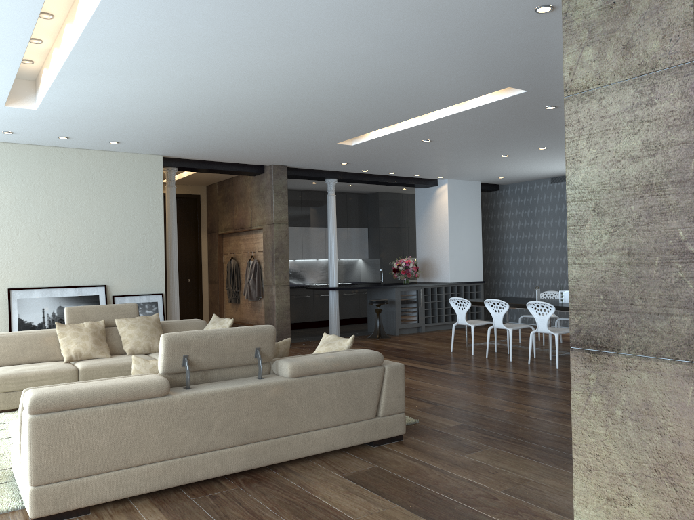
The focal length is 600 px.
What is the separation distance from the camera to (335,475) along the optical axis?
385 cm

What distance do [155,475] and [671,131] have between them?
3.16 metres

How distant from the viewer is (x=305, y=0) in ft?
12.2

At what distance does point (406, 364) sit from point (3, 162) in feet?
19.0

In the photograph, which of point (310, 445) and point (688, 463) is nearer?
point (688, 463)

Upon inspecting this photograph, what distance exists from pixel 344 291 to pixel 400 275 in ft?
6.34

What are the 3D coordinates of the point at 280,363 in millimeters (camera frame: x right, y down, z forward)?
(-460, 717, 4143)

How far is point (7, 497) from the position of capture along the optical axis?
3538mm

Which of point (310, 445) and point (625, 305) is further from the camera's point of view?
point (310, 445)

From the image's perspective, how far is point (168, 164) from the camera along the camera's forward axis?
9.08m

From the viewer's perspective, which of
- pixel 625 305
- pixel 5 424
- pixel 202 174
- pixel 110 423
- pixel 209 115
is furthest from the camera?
pixel 202 174

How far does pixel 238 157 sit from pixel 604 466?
762 cm

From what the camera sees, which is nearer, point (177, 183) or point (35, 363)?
point (35, 363)

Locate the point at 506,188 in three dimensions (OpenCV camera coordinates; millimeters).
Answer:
(3456, -1548, 13015)

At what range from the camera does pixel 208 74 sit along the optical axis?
202 inches

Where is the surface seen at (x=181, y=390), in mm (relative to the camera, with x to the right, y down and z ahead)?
(-1028, 813, 3744)

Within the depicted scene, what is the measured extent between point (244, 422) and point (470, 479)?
1466 millimetres

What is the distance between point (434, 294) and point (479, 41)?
7.69m

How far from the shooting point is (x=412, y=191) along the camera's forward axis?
545 inches

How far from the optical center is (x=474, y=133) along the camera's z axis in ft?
25.4

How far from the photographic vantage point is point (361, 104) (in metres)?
6.20

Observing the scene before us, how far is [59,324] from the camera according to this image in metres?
6.46

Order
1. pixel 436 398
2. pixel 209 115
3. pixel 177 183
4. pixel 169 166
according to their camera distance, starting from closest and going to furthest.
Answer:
pixel 436 398 → pixel 209 115 → pixel 169 166 → pixel 177 183
